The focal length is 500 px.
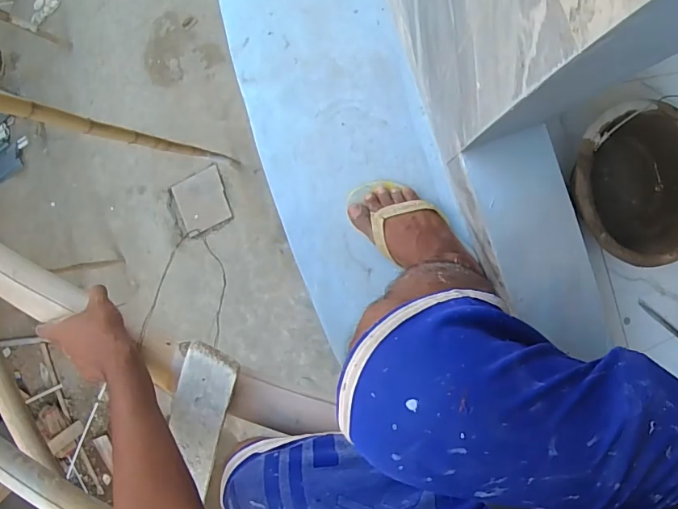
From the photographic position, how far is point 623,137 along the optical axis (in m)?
0.709

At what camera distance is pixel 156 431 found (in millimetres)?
432

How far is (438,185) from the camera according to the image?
769mm

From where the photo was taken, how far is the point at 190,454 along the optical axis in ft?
1.683

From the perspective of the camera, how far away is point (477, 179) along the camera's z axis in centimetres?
61.6

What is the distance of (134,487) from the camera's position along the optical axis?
1.242 feet

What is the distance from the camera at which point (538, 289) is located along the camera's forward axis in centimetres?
61.5

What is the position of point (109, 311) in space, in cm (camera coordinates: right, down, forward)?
(-27.0, 5.4, 52.8)

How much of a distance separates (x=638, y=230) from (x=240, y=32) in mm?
765

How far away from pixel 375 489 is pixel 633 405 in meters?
0.274

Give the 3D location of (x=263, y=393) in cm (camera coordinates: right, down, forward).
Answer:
(-9.3, 15.4, 55.9)

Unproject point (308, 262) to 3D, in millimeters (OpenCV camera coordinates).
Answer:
(-49, 12, 795)

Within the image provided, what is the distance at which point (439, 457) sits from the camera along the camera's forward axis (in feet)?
0.928

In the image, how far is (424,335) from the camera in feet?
1.019
